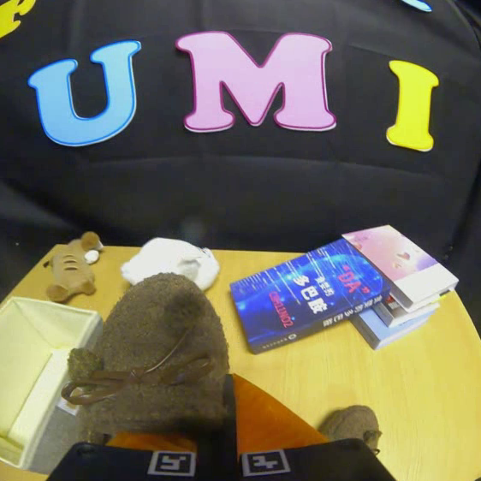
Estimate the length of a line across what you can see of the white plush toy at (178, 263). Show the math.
Real size ≈ 17.8 cm
Endpoints: (130, 260), (218, 266)
Apparent size = √((218 − 130)² + (266 − 260)²) = 88 px
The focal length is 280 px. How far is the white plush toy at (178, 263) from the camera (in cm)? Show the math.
Depth = focal length × real size ÷ apparent size = 280 × 17.8 ÷ 88 = 56.6 cm
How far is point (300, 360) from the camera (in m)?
0.433
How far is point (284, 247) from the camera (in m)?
0.810
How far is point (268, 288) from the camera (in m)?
0.517
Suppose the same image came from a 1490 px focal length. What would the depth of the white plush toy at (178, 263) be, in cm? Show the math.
Depth = focal length × real size ÷ apparent size = 1490 × 17.8 ÷ 88 = 301.4 cm
